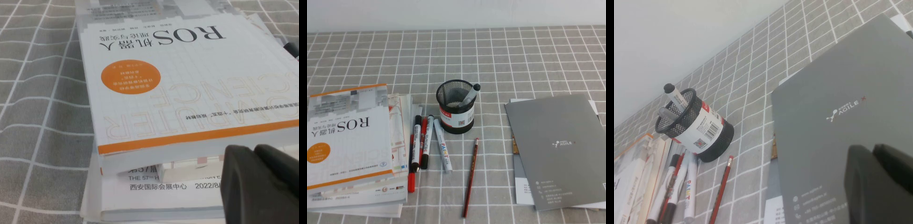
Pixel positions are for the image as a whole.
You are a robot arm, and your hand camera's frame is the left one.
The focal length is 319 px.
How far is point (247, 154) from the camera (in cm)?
10.5
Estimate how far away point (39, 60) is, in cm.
38.0
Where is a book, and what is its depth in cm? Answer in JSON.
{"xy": [172, 87], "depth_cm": 26.7}
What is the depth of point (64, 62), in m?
0.377
